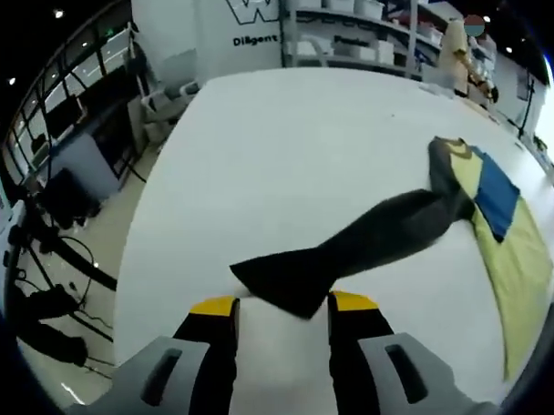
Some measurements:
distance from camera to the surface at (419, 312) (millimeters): 112
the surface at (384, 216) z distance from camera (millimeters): 156
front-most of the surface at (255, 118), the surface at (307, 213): surface at (307, 213)
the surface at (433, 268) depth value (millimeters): 135
